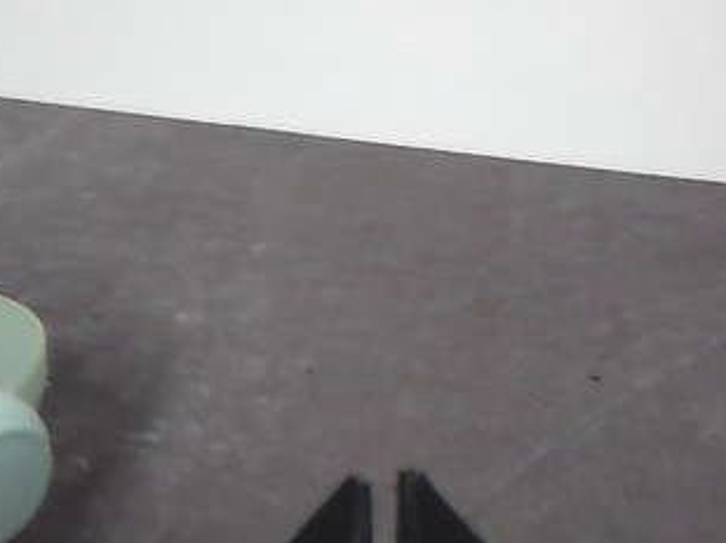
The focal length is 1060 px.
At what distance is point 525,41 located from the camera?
709mm

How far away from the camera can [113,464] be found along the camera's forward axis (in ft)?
1.267

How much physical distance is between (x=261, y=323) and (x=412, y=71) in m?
0.297

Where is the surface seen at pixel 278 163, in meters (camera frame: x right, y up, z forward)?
(-0.055, 0.071, 0.689)

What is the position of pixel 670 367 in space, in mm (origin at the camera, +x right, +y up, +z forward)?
(142, -44, 488)

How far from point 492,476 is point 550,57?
1.280 ft

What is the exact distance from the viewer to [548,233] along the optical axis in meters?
0.622

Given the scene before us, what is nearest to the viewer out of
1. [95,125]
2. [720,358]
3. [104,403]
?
[104,403]

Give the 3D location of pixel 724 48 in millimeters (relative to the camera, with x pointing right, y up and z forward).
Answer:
(239, 148, 696)

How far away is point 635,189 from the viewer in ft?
2.314

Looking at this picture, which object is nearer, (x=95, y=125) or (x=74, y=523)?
(x=74, y=523)

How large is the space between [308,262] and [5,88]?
330mm

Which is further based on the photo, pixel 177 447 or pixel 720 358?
pixel 720 358

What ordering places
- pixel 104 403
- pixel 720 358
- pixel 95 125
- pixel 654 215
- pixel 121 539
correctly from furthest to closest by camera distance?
pixel 95 125 > pixel 654 215 > pixel 720 358 > pixel 104 403 > pixel 121 539

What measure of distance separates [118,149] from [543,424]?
368 mm

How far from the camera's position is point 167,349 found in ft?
1.518

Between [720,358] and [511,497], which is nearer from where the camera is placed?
[511,497]

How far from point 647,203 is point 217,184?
27.6cm

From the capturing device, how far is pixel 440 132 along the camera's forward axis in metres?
0.742

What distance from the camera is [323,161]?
702 millimetres

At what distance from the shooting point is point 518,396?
0.454 m

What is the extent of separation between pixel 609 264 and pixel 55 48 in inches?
16.30

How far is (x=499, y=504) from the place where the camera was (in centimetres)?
38.4
